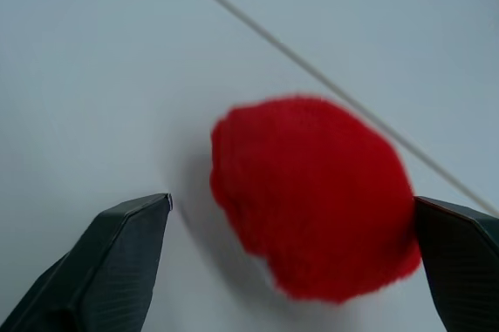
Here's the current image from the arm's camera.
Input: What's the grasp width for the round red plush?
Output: approx. 50 mm
